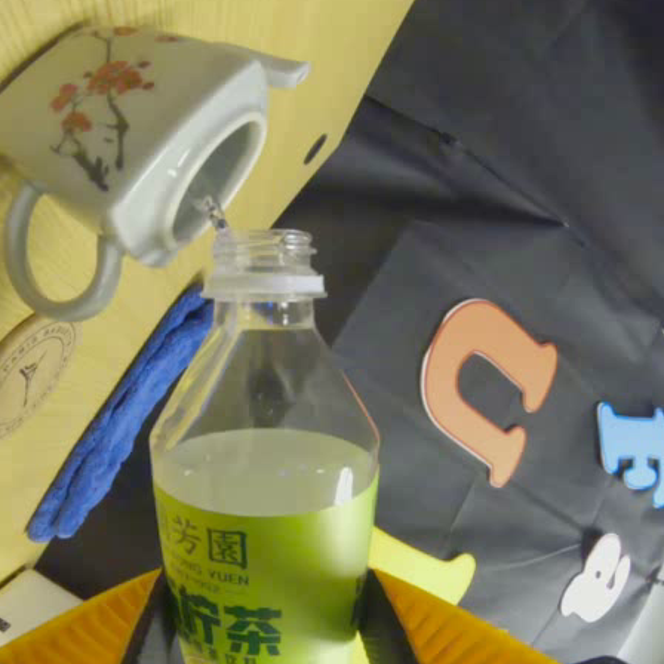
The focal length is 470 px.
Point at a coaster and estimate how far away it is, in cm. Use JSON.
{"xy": [18, 374], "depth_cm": 24.6}
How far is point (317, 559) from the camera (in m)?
0.10
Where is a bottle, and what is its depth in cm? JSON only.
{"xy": [263, 448], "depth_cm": 10.5}
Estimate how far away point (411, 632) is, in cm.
9.6
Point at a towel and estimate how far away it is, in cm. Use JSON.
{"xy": [98, 455], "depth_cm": 47.6}
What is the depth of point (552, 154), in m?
0.83
